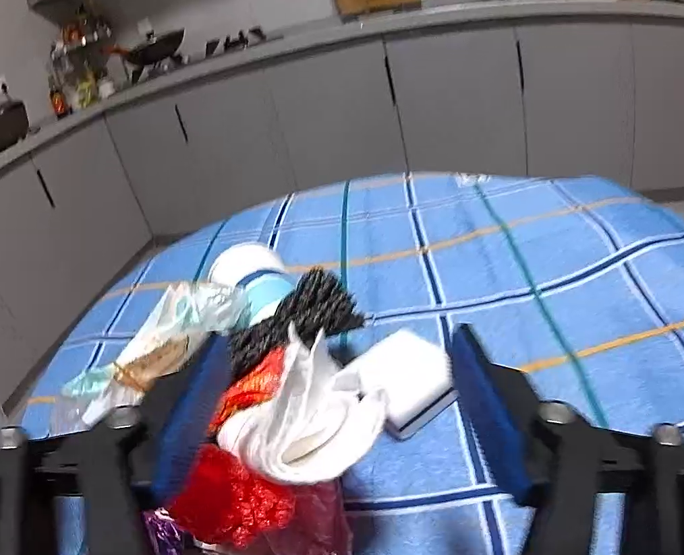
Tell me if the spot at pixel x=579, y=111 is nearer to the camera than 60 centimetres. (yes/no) no
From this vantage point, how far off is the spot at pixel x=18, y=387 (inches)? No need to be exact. approximately 44 inches
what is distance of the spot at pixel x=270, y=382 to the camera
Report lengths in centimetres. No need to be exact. approximately 21 centimetres
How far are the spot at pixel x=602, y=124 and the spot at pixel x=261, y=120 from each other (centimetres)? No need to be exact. approximately 122 centimetres
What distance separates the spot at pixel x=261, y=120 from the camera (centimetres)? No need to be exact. approximately 141 centimetres
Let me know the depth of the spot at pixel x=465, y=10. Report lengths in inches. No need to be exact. approximately 41 inches
